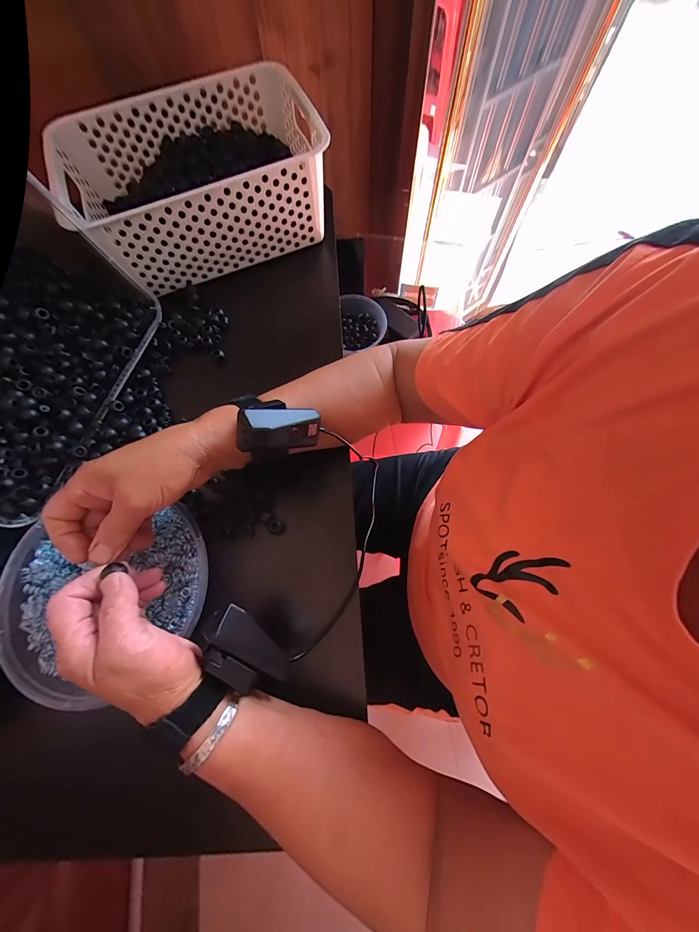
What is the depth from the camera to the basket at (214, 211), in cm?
41.9
